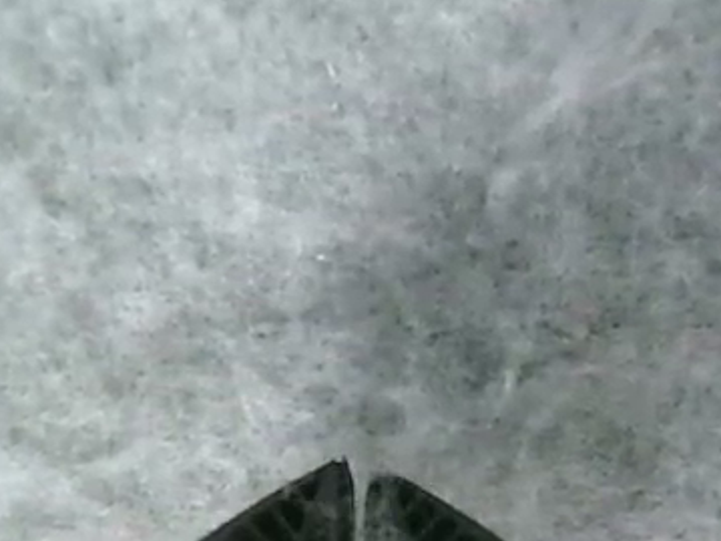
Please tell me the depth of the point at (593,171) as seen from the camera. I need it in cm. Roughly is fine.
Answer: 12 cm
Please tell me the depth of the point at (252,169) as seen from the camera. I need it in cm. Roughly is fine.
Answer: 12 cm
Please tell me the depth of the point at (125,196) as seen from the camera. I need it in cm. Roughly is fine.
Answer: 12 cm
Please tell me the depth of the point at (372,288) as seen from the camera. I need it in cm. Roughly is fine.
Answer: 12 cm
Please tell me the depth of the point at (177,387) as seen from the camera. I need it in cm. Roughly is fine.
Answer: 13 cm
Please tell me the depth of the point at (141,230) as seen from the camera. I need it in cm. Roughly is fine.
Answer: 12 cm
